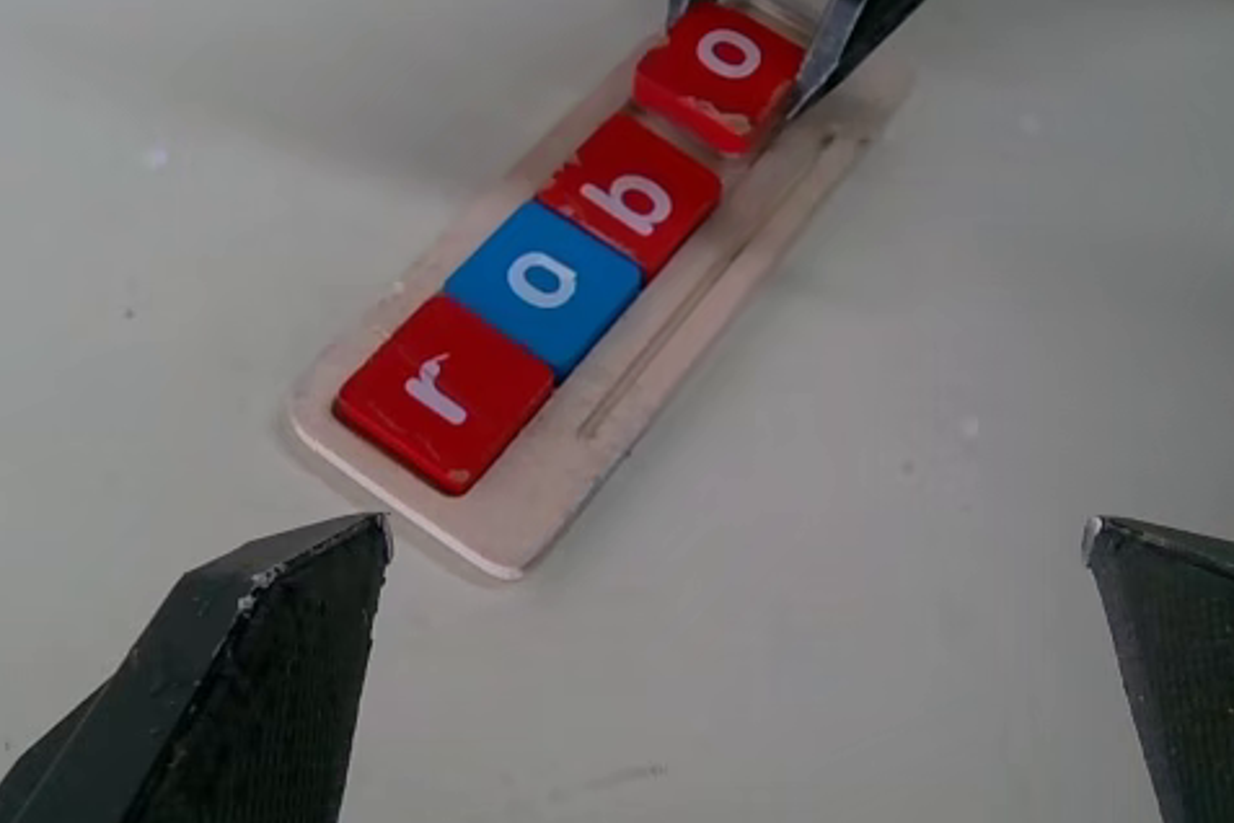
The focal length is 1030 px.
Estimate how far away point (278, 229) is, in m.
0.22
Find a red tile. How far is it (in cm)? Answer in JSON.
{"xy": [443, 397], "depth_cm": 19.4}
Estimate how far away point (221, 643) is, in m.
0.07
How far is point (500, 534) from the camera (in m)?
0.19
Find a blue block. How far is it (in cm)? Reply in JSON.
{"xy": [539, 280], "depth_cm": 20.9}
